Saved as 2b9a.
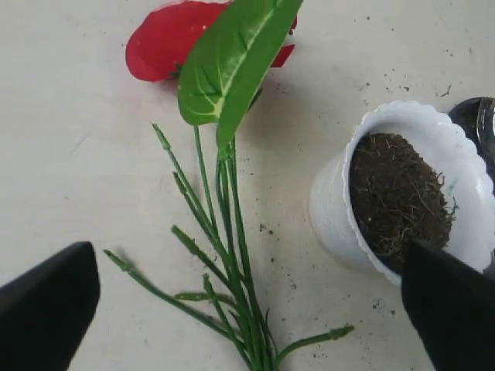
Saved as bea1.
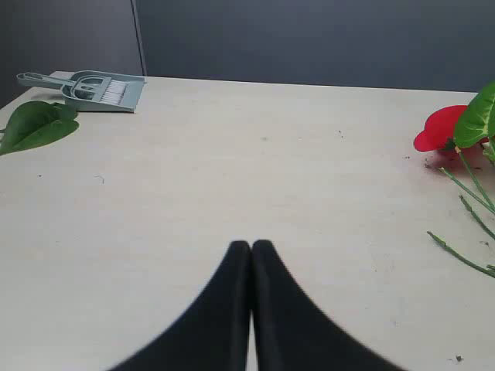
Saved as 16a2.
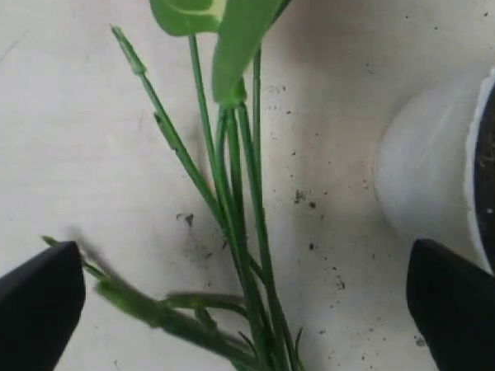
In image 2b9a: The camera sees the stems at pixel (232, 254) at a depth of 26.1 cm.
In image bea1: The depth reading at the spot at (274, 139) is 50.3 cm.
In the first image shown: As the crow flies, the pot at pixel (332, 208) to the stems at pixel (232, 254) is 7.5 cm.
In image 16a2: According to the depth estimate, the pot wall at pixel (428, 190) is 15.0 cm from the camera.
